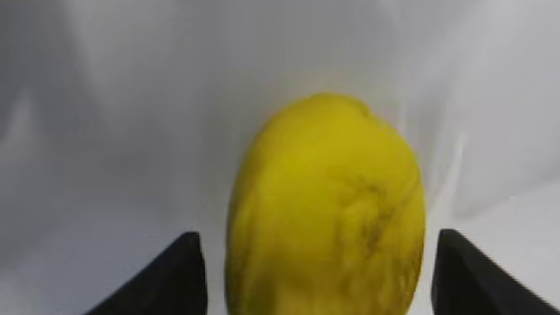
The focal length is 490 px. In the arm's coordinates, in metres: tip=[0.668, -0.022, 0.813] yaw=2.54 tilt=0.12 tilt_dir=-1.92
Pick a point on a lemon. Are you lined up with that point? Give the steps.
Lemon: pixel (324, 234)
Where the gripper would land: (316, 264)
Error right in the picture ≈ 0.002 m
Error up in the picture ≈ 0.018 m
Picture right, in the arm's axes = (cos(yaw), sin(yaw)) = (cos(2.54), sin(2.54)) = (-0.824, 0.566)
Picture up, in the arm's axes = (-sin(yaw), cos(yaw)) = (-0.566, -0.824)
Move = error right · picture right + error up · picture up = 0.002 · (-0.824, 0.566) + 0.018 · (-0.566, -0.824) = (-0.012, -0.014) m
Goal = tip + move = (0.668, -0.022) + (-0.012, -0.014) = (0.656, -0.036) m
Distance to move = √((-0.012)² + (-0.014)²) = 0.018 m
Lined up (within 0.02 m)? 0.018 < 0.02, so yes
